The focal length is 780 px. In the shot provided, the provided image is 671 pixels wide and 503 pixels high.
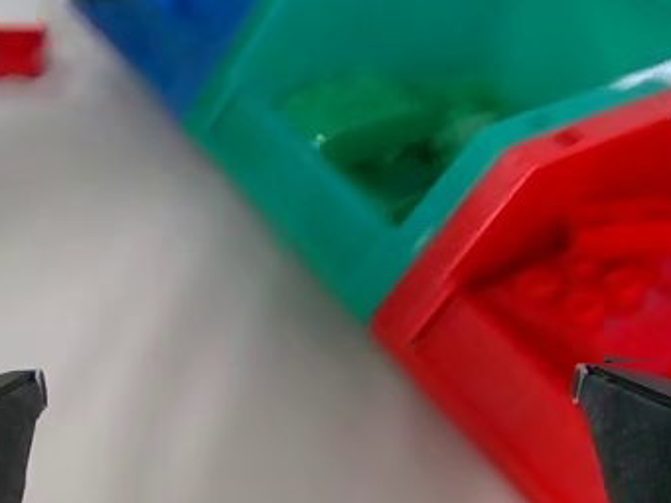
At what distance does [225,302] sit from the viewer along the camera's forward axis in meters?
0.276

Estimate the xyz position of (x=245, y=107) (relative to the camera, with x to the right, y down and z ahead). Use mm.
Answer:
(-32, -50, 279)

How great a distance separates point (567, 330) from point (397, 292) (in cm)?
4.8

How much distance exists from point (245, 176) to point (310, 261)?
43 mm

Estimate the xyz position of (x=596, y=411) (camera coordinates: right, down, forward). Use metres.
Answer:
(0.033, 0.020, 0.100)

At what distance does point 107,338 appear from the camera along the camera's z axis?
0.260 m

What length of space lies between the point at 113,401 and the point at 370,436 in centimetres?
8.2

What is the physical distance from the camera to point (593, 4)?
13.26 inches

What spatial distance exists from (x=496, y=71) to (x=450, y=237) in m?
0.170

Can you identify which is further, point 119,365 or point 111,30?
point 111,30

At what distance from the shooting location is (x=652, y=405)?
0.086 meters

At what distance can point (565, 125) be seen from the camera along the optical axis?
0.766 ft

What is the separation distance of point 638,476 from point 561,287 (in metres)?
0.141

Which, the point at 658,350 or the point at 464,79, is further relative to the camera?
the point at 464,79

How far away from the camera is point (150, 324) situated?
0.873 feet

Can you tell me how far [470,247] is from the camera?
0.221 metres

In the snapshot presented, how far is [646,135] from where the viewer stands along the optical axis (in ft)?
0.793

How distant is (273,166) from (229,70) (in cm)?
4.2

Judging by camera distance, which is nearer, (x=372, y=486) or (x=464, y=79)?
(x=372, y=486)

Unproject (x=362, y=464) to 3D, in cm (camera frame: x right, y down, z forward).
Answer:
(0.8, 6.4, 23.2)

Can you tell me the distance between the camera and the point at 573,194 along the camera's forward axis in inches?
9.26
